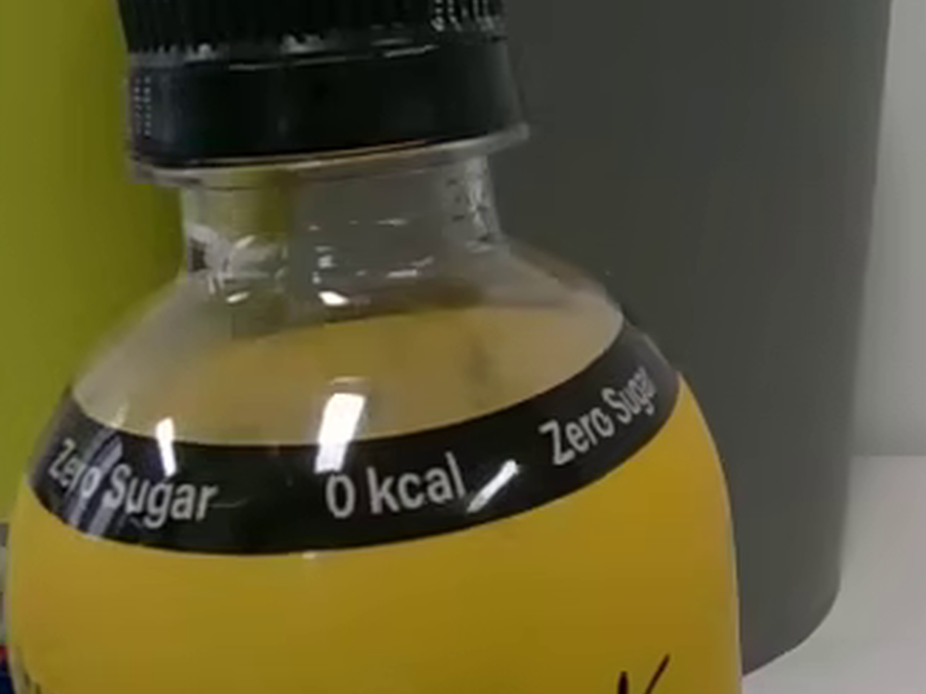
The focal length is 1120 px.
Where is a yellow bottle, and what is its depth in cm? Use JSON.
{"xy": [378, 675], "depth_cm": 7.2}
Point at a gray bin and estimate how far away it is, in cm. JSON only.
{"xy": [700, 63], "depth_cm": 25.2}
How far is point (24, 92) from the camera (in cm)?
30.3
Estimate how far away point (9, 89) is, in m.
0.301
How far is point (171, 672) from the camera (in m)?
0.073
